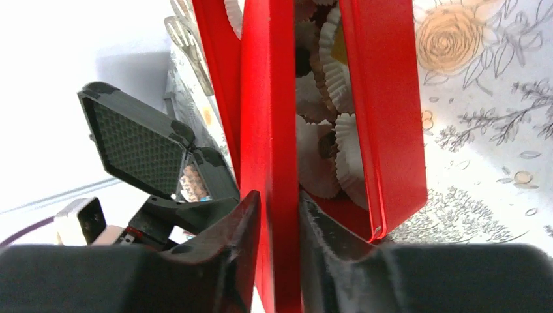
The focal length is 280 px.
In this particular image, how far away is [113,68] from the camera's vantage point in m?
0.567

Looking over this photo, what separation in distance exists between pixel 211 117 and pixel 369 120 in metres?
0.400

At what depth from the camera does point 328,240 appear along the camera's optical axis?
7.9 cm

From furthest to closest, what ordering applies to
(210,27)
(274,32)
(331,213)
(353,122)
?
(210,27) → (331,213) → (353,122) → (274,32)

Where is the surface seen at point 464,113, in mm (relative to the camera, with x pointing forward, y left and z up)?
(176, -117, 29)

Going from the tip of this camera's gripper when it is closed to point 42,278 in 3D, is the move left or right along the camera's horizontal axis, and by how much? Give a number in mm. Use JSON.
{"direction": "left", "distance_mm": 26}

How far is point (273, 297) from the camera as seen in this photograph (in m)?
0.116

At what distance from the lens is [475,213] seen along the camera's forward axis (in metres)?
0.189

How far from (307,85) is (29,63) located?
1.644 ft

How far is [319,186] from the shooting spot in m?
0.281

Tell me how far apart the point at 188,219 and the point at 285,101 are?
293mm

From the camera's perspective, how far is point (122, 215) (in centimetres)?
98.7

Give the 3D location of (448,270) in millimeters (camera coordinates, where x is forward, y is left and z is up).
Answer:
(32, -19, -13)

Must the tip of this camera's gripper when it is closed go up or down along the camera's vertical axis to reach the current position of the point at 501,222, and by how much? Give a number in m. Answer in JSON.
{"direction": "down", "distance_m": 0.021}

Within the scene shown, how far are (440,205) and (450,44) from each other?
0.112m

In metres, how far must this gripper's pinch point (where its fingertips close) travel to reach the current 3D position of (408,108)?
0.107

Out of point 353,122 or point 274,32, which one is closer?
point 274,32

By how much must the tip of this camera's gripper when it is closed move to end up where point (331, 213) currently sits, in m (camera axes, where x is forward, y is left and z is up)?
(0.110, -0.049, -0.031)

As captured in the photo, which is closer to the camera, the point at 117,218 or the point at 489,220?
the point at 489,220

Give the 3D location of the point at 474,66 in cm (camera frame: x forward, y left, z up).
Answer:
(16.4, -11.5, 5.5)

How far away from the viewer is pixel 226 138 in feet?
1.062

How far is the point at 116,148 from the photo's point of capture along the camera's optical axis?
0.634 meters

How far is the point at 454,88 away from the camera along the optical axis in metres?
0.177

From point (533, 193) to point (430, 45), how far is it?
10.7 cm

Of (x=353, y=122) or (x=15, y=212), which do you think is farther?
(x=15, y=212)

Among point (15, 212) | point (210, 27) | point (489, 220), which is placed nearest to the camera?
point (489, 220)

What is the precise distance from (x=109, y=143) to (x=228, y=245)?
0.665 m
